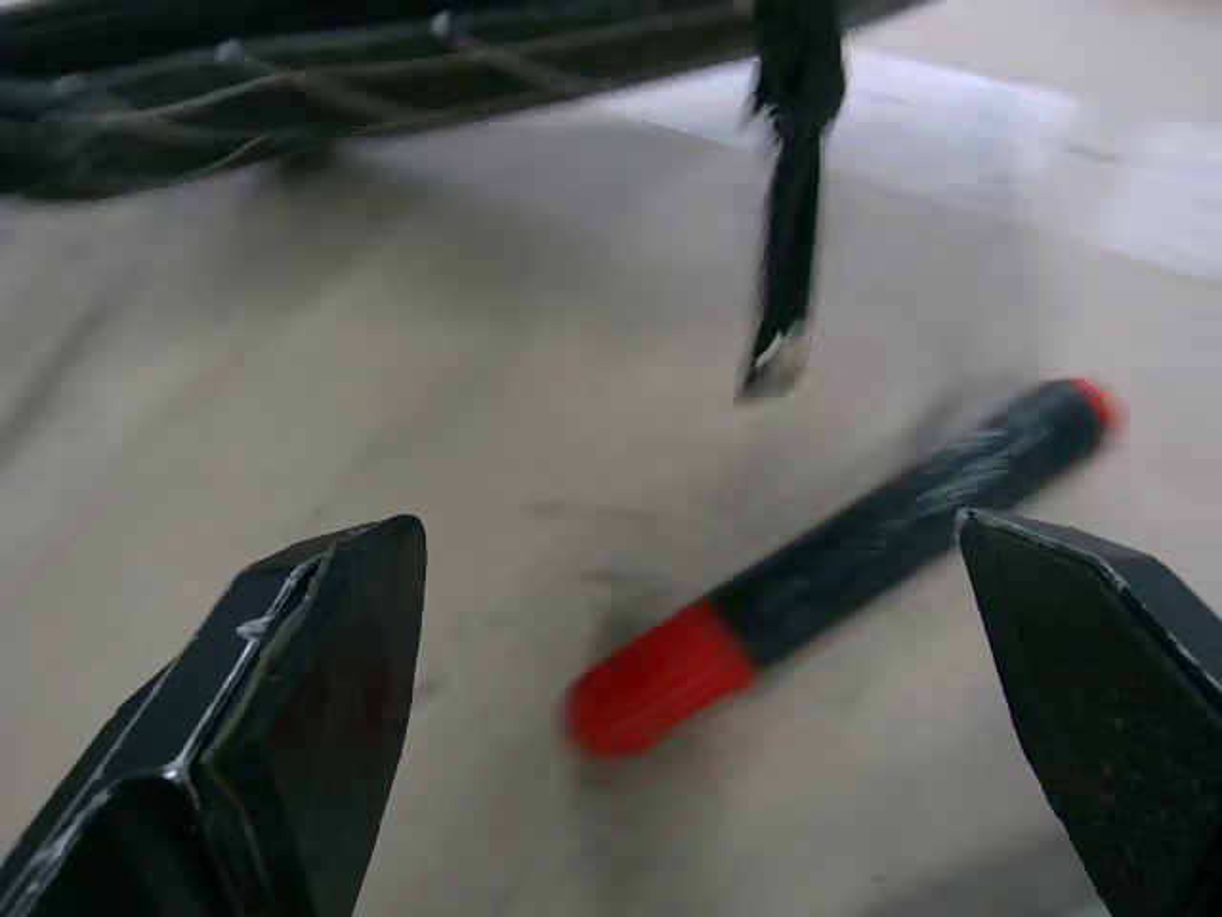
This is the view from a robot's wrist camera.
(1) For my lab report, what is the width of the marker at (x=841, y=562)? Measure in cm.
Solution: 1.6 centimetres
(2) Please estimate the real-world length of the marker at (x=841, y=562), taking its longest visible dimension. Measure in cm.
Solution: 12.4 centimetres
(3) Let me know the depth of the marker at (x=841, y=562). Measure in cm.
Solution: 13.8 centimetres
